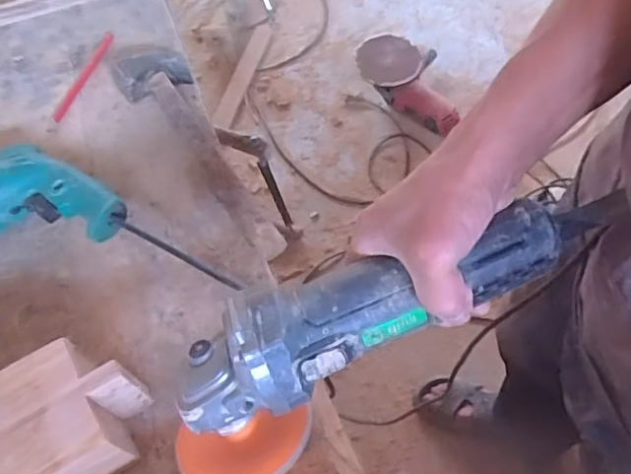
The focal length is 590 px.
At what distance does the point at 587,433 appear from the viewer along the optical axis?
0.526 m

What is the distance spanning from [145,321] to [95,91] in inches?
12.98

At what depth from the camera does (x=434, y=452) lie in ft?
3.938

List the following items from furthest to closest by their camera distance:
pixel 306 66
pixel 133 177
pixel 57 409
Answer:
1. pixel 306 66
2. pixel 133 177
3. pixel 57 409

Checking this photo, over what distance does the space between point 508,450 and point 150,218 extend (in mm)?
857

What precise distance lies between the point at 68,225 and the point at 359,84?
1.180 metres

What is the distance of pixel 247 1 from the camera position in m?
1.800

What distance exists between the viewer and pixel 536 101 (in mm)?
340

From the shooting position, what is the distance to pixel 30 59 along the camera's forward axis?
78.1 cm

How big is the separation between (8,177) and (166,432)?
315 mm

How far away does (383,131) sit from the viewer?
159.5cm

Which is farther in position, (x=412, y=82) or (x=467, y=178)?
(x=412, y=82)

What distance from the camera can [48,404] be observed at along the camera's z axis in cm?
46.5

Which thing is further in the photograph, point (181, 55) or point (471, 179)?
point (181, 55)

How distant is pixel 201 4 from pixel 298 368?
5.521 feet

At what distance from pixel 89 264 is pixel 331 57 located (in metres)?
1.277

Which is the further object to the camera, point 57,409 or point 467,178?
point 57,409

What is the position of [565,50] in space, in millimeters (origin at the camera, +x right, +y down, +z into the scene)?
(141, -105, 332)

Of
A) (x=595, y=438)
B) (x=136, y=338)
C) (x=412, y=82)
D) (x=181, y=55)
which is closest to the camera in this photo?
(x=595, y=438)

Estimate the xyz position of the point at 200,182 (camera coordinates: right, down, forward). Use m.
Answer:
(-0.137, -0.064, 0.698)

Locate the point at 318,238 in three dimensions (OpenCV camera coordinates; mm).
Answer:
(7, 5, 1438)

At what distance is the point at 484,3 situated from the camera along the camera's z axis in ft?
5.933

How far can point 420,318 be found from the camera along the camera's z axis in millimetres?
366
